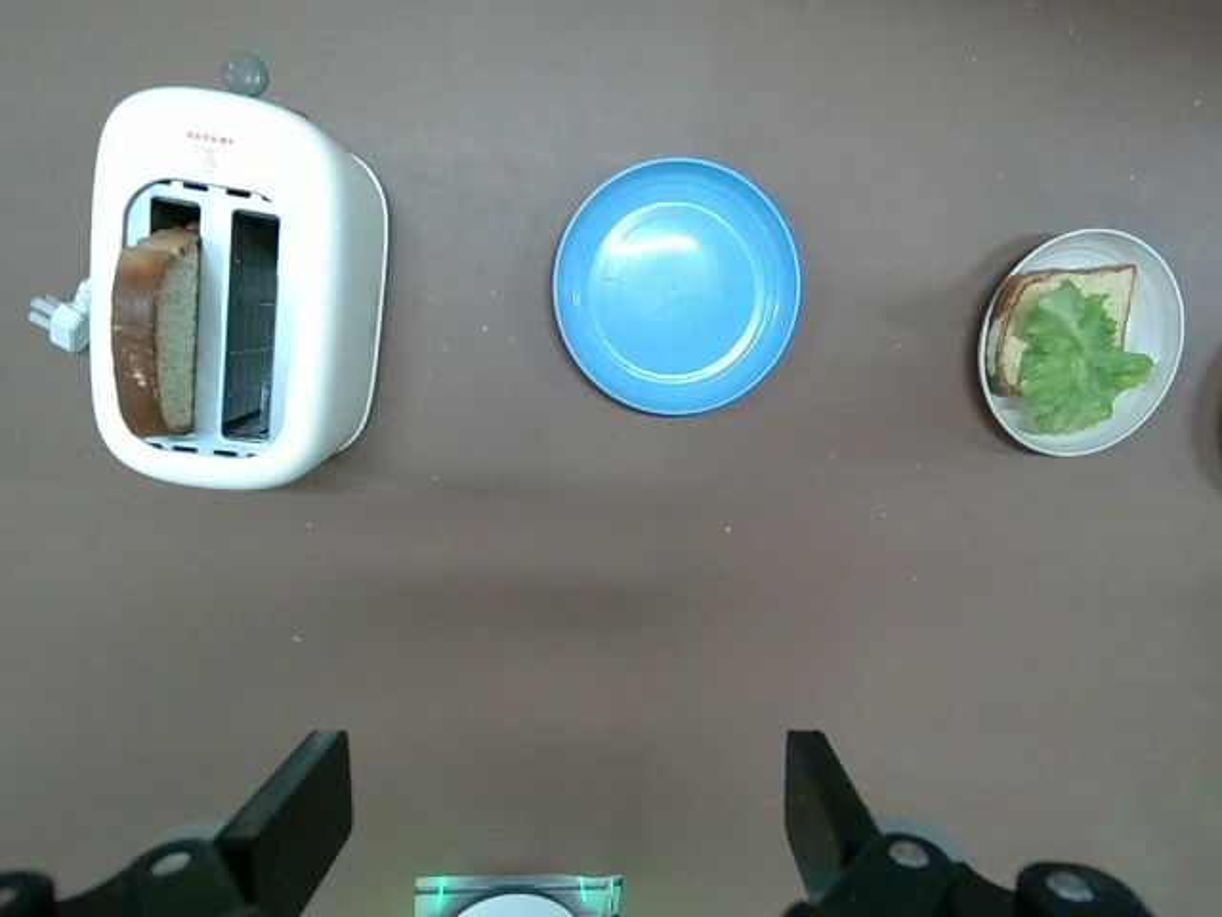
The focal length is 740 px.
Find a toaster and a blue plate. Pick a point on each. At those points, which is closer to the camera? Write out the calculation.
Toaster: at (287, 209), depth ≈ 40.8 cm
Blue plate: at (676, 285), depth ≈ 60.0 cm
Compare the depths: 40.8 < 60.0
Closer: toaster
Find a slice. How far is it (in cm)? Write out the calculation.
Pixel: (155, 310)
Opposite edges: (150, 434), (157, 232)
Size in the image = sqrt((157 - 150)^2 + (434 - 232)^2) = 202 px
Physical size ≈ 10.4 cm
Distance from the camera = focal length * physical size / size in the image = 740 * 10.4 / 202 = 38.1 cm
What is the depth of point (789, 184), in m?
0.603
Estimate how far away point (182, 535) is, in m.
0.592
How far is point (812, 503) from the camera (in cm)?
66.6
